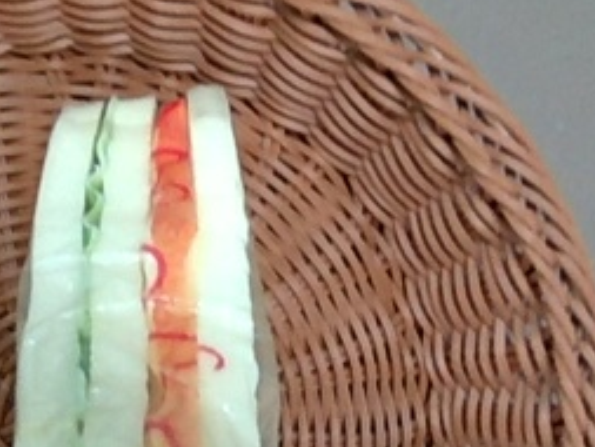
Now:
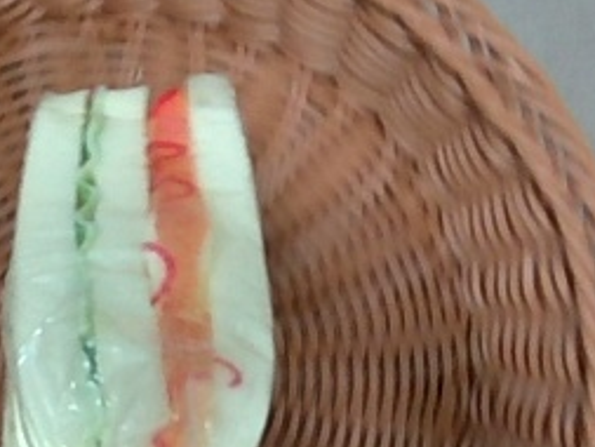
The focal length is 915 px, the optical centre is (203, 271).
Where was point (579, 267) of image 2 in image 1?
[558, 330]
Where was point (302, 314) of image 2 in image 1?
hidden
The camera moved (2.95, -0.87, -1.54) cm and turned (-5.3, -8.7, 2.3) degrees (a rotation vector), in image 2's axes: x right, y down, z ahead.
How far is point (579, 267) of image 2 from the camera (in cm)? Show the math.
In image 1: (558, 330)
Lens distortion: small
Without the rotation = (558, 330) rotated by (5.3, 8.7, -2.3) degrees = (729, 228)
Shift in x = 729 − 579 = 150 px
Pixels from centre = 729 − 203 = 526 px
Depth = (focal length × move right − pixels from centre × move ahead) ÷ shift = (915 × 2.95 − 526 × (-1.54)) ÷ 150 = (2699.25 − (-810.04)) ÷ 150 = 3509.29 ÷ 150 = 23.4 cm
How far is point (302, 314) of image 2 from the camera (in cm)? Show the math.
In image 1: hidden, so can't triangulate
Estimated depth ≈ 28.8 cm
